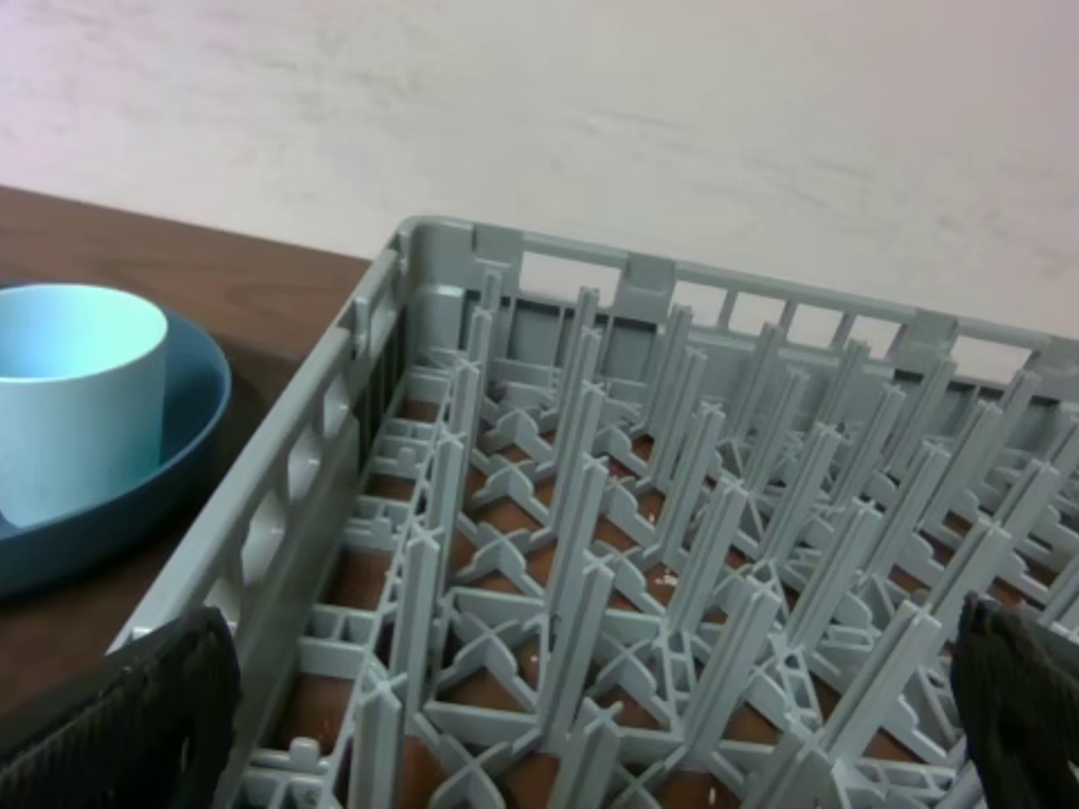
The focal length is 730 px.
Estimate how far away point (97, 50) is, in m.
0.532
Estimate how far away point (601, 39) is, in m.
0.515
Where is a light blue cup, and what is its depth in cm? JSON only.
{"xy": [41, 351], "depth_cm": 29.2}
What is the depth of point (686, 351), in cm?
42.3
